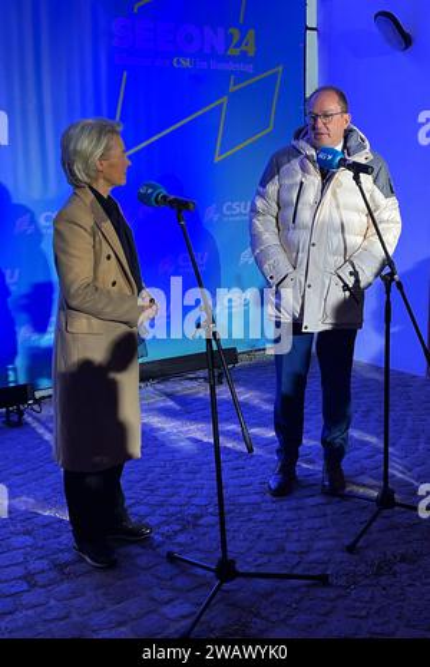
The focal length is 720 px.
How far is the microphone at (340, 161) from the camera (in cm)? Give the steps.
Opposite edges: (316, 161), (373, 167)
Real span parallel to the image plane ≈ 24.1 cm
Span in the image = √((373 - 316)² + (167 - 161)²) = 57 px
Depth = focal length × real span / span in the image = 720 × 24.1 / 57 = 304.4 cm
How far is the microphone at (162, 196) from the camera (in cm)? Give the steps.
Opposite edges: (139, 188), (192, 211)
Real span parallel to the image plane ≈ 22.0 cm
Span in the image = √((192 - 139)² + (211 - 188)²) = 58 px
Depth = focal length × real span / span in the image = 720 × 22.0 / 58 = 273.1 cm
